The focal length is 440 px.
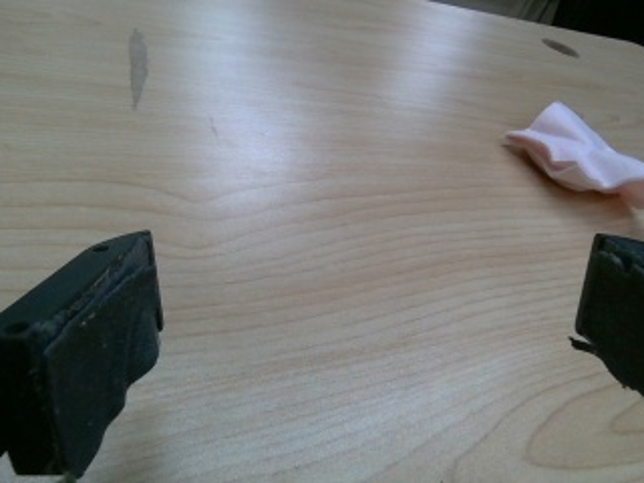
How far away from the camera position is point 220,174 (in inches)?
7.29

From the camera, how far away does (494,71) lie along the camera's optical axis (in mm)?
383

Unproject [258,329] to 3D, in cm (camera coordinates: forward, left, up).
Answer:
(13.7, 2.0, -2.7)

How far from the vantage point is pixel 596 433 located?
142mm

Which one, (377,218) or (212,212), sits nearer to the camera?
(212,212)

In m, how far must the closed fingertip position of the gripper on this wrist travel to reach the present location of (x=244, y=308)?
0.05

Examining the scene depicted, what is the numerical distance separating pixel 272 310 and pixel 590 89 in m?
0.44

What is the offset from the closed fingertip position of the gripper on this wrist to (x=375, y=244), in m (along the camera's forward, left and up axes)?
(0.066, -0.012, 0.006)

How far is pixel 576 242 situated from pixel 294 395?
0.569 feet

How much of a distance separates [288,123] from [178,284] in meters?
0.12

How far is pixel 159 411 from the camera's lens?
112 millimetres

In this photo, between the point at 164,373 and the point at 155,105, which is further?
the point at 155,105

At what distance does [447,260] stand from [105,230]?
13.2 cm

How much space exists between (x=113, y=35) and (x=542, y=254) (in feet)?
0.85

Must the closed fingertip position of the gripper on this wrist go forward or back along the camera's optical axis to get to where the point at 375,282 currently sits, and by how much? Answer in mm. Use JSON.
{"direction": "forward", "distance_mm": 50}

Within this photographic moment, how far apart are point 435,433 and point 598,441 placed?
0.06 m

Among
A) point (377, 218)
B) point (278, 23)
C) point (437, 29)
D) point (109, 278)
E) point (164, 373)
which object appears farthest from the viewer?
point (437, 29)

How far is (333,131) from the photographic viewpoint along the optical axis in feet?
0.77

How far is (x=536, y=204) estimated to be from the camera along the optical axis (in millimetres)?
237

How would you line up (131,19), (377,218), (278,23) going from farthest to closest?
(278,23)
(131,19)
(377,218)

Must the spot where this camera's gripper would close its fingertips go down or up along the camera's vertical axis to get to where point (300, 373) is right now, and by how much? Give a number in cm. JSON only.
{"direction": "down", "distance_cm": 3.2}

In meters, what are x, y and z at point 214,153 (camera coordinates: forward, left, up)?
(0.194, 0.048, 0.039)

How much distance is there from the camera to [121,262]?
75mm

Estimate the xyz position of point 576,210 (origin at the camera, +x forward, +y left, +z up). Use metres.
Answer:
(0.244, -0.143, 0.018)

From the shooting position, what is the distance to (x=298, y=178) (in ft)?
0.65

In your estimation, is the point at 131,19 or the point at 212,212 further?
the point at 131,19

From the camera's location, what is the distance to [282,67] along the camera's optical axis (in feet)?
0.90
